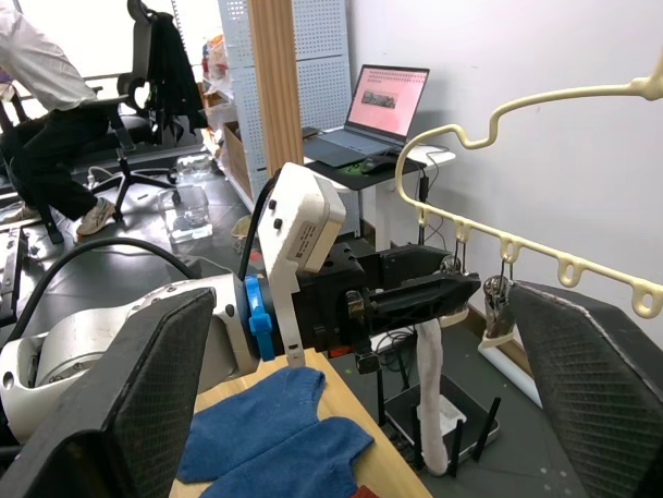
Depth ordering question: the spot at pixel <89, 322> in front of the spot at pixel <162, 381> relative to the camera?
No
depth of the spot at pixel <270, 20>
447 mm
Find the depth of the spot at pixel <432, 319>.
280 mm
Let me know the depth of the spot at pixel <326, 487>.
365 mm
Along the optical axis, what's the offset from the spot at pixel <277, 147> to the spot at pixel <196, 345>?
-427 mm
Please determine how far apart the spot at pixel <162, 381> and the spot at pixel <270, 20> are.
460 mm
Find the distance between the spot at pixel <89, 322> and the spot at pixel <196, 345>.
175 mm
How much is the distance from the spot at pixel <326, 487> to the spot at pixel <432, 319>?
195 mm
